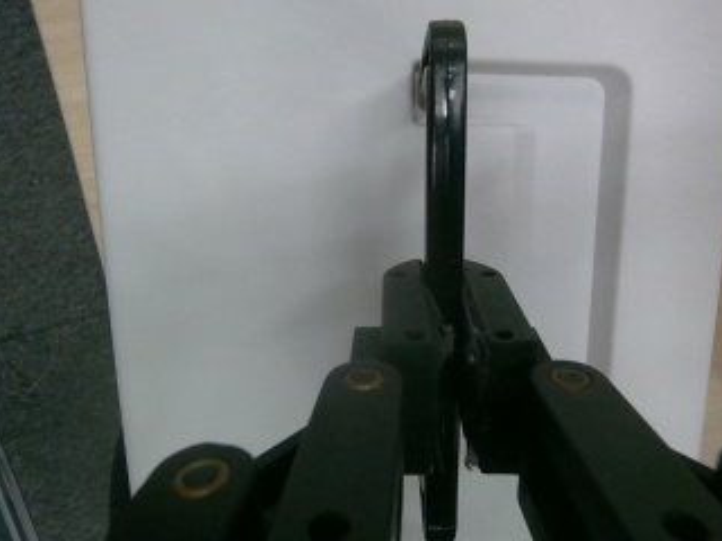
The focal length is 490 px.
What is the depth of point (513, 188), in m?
0.17
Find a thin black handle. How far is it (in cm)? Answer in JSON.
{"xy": [445, 170], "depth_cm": 8.9}
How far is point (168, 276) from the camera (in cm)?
17.1
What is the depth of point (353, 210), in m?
0.17
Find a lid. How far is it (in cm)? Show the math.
Pixel: (253, 226)
Opposite edges: (104, 245), (720, 245)
Size in pixels = 720 − 104 = 616 px
Actual size ≈ 22.1 cm
Distance from the camera = focal length × actual size ÷ size in pixels = 490 × 22.1 ÷ 616 = 17.6 cm
